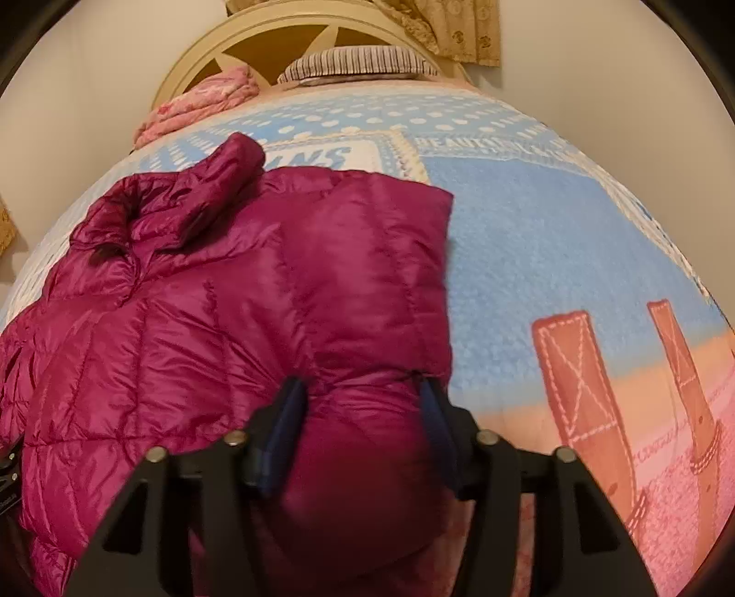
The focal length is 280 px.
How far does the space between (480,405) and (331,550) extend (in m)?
0.086

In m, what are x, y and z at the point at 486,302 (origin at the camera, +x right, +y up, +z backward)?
(0.071, 0.006, -0.147)

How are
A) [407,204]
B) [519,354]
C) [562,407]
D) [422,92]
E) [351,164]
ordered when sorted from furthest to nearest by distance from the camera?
[422,92]
[351,164]
[407,204]
[519,354]
[562,407]

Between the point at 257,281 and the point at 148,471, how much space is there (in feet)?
0.315

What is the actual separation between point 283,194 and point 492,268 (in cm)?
15.4

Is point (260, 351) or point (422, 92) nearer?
point (260, 351)

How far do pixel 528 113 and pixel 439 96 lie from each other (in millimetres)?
1097

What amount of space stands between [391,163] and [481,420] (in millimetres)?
250

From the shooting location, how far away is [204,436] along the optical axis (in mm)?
94

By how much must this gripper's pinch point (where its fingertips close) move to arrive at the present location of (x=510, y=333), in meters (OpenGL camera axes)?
(0.078, 0.026, -0.004)

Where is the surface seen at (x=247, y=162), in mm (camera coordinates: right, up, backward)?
(-83, 112, -175)

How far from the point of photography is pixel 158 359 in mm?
111

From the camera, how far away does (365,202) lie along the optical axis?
14.3 centimetres

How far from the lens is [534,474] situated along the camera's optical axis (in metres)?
0.061

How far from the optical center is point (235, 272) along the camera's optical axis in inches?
5.27

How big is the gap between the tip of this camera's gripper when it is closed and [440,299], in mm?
57

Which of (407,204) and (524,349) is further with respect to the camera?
(407,204)

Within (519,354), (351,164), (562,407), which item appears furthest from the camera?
(351,164)

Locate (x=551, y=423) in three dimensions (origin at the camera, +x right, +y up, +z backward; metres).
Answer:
(0.089, -0.051, -0.101)

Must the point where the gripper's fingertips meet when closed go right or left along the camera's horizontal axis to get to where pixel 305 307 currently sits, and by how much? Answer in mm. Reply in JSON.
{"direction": "left", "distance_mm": 24}

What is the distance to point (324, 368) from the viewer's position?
0.371 ft

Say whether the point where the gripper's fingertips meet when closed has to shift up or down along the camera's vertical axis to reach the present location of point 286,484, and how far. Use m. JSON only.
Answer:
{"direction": "down", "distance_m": 0.019}

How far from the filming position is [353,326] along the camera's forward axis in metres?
0.112

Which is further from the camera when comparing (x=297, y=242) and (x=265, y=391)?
(x=297, y=242)

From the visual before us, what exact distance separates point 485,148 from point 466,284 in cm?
25.7

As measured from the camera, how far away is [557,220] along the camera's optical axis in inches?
7.45

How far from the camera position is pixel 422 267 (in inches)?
5.07
